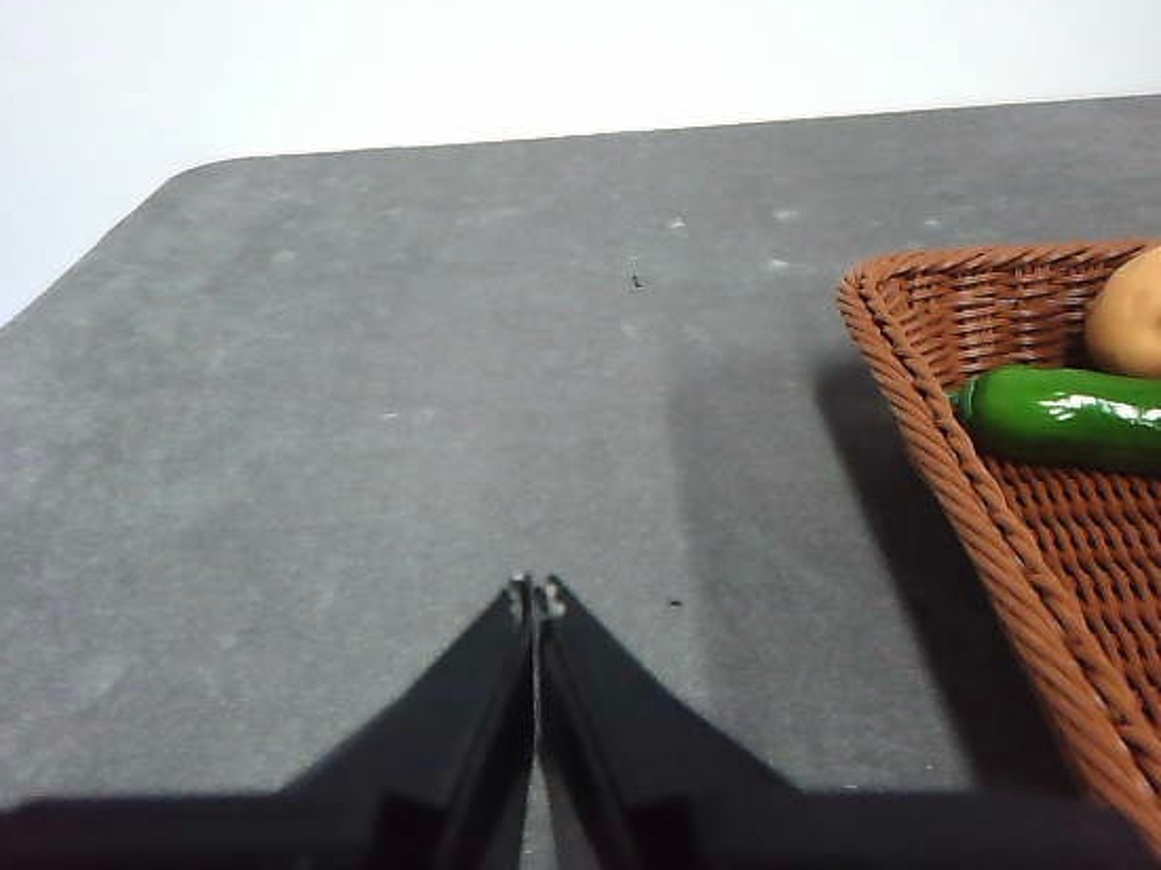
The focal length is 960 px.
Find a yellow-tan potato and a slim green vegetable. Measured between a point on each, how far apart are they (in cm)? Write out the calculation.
Yellow-tan potato: at (1147, 311), depth: about 31.4 cm
Slim green vegetable: at (1079, 421), depth: about 31.2 cm
Offset across the image: about 4.3 cm
Depth offset = 31.4 - 31.2 = 0.2 cm
Straight-line distance = sqrt(offset across the image^2 + depth offset^2) = sqrt(4.3^2 + 0.2^2) = 4.3 cm
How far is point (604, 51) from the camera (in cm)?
70.2
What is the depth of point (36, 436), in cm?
41.7
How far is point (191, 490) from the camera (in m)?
0.37
